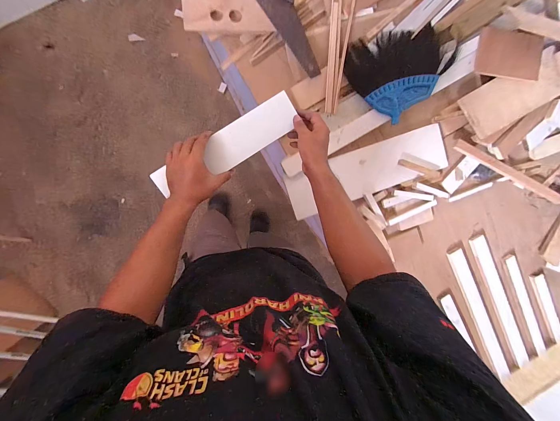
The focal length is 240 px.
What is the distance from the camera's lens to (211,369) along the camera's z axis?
9.65 inches

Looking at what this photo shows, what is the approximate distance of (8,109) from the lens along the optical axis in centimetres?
115.8

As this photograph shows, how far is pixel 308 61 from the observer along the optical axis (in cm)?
67.5

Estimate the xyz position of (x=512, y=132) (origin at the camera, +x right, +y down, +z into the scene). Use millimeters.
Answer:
(731, -246, 748)

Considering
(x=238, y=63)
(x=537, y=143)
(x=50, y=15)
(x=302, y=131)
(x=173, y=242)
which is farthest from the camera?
(x=50, y=15)

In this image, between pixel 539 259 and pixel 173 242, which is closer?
pixel 173 242

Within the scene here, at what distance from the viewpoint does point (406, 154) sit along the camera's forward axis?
77.0 cm

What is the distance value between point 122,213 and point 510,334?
188.6 centimetres

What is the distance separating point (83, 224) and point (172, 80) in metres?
0.951

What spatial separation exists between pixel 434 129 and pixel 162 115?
4.391 ft

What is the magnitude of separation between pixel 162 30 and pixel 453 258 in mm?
1681

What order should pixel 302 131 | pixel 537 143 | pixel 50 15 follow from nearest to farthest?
1. pixel 302 131
2. pixel 537 143
3. pixel 50 15

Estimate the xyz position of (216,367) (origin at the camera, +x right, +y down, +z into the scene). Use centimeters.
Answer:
(-6.6, 16.4, 24.8)

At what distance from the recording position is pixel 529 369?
84.5 cm

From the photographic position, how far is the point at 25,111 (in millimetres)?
1164

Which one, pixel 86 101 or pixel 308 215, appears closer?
pixel 308 215

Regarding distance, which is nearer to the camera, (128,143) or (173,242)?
(173,242)

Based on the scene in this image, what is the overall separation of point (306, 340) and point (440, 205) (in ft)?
2.475

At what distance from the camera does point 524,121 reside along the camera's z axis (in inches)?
29.20

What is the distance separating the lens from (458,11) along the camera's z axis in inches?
27.99

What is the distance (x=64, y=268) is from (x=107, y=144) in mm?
733

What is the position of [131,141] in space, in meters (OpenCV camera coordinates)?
(-0.857, -0.397, 1.370)

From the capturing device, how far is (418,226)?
792mm
